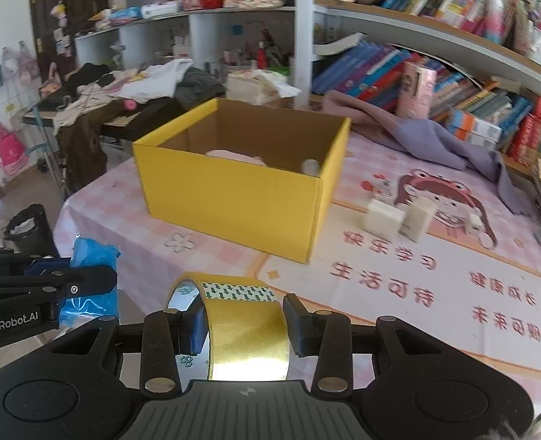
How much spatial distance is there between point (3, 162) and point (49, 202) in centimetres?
74.2

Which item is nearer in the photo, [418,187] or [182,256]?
[182,256]

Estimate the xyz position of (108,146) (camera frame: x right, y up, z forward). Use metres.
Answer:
(-0.620, 0.292, 0.986)

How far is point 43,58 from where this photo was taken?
1.581m

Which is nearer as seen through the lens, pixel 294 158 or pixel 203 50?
pixel 294 158

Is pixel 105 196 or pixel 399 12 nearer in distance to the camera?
pixel 105 196

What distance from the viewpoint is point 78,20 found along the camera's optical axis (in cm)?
124.4

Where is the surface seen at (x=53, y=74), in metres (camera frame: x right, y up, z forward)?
(-1.658, 1.175, 1.617)

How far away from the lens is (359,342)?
0.088 metres

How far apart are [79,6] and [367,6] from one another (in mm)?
1765

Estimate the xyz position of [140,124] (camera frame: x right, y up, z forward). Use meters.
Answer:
(-0.339, 0.257, 0.697)

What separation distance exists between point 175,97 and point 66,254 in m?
0.533

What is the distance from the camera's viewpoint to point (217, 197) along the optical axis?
335 millimetres

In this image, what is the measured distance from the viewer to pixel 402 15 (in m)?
0.533

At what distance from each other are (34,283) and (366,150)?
0.638 meters

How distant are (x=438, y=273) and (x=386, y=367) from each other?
0.341 m

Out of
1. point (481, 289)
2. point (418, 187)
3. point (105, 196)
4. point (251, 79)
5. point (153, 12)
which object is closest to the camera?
point (481, 289)

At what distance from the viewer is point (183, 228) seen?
392 millimetres

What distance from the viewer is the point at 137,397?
4.9 cm

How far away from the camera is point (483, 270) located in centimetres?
34.7

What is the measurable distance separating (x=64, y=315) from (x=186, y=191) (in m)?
0.225

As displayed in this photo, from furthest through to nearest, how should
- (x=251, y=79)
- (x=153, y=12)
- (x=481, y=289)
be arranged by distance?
(x=153, y=12) → (x=251, y=79) → (x=481, y=289)

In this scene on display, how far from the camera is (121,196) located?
0.447m
